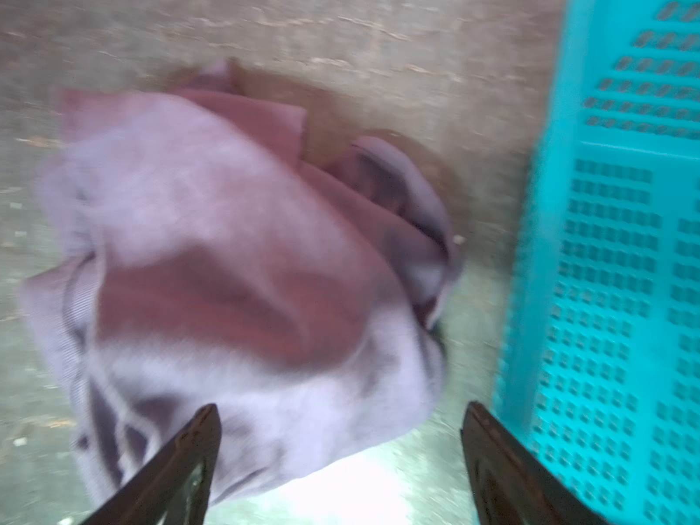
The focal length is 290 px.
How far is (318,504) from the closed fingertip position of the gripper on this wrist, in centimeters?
18.3

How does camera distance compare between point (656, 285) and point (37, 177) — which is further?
point (37, 177)

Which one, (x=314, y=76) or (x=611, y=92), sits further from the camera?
(x=314, y=76)

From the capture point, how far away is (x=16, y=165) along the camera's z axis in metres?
0.287

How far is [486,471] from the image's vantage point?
0.085 metres

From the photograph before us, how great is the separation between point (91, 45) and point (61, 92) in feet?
0.186

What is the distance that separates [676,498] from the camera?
20.6cm

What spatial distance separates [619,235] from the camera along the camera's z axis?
0.733 feet

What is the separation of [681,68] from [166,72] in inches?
15.40

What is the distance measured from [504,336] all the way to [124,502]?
0.235 meters

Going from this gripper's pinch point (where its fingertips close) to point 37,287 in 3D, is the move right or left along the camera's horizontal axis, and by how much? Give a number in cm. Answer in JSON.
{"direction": "left", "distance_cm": 17.4}

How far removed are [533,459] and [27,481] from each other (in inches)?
15.84

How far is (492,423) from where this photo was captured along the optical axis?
8.5 centimetres

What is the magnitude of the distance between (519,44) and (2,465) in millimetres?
573

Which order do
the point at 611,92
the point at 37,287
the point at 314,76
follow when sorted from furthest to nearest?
the point at 314,76
the point at 611,92
the point at 37,287

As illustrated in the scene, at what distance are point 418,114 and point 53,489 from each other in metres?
0.442

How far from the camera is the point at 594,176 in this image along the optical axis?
0.229 metres

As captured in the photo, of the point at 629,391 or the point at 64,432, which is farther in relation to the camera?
the point at 64,432

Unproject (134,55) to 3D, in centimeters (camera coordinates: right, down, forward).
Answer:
(-22.1, -19.7, 28.7)

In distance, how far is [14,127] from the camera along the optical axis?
11.52 inches

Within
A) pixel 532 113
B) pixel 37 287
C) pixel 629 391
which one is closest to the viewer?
pixel 37 287

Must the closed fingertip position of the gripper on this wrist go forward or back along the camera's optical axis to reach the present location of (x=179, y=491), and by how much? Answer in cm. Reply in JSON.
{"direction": "back", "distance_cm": 2.4}

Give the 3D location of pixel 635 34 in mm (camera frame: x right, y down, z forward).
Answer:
(148, -111, 158)

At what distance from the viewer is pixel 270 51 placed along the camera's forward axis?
0.272 m

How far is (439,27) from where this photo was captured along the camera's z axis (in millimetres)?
259

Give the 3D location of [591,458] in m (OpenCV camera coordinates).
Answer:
(0.166, 0.126, 0.213)

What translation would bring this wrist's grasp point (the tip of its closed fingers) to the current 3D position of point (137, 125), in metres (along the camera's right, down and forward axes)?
(-0.117, -0.122, 0.064)
